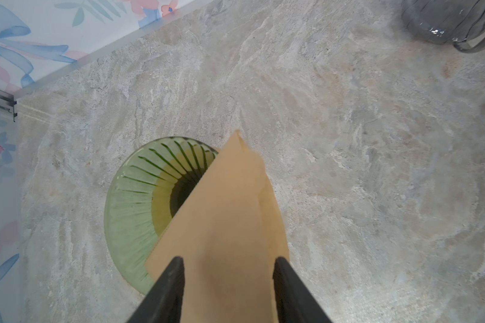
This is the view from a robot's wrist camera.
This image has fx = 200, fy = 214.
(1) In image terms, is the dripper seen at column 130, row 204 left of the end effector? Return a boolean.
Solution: True
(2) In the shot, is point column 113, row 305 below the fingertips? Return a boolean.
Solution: True
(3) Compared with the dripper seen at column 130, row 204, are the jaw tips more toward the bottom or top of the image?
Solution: Bottom
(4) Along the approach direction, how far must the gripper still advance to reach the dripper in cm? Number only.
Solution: 6
